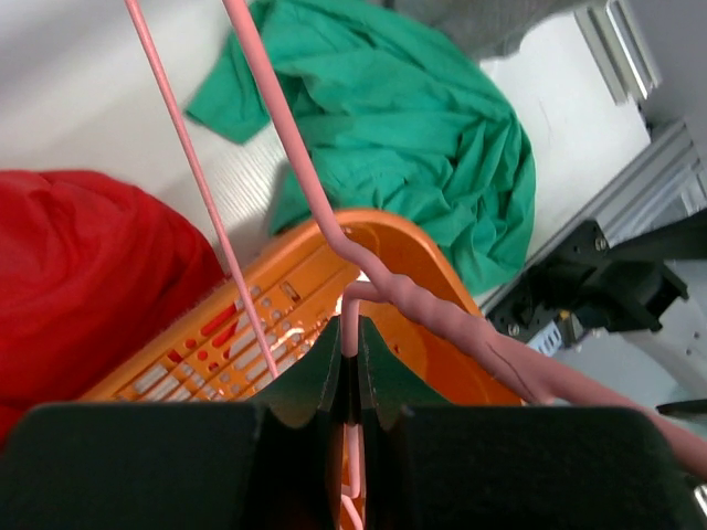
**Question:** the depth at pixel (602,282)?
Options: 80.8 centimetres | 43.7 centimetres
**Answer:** 43.7 centimetres

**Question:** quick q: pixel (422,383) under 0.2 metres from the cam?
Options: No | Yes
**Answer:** Yes

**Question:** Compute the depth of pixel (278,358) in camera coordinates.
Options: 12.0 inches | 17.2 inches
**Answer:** 17.2 inches

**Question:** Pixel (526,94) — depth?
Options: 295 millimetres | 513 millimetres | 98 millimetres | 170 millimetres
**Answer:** 513 millimetres

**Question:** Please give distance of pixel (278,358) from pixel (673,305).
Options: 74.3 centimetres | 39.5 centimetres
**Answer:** 39.5 centimetres

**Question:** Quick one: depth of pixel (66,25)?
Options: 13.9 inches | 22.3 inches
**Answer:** 13.9 inches

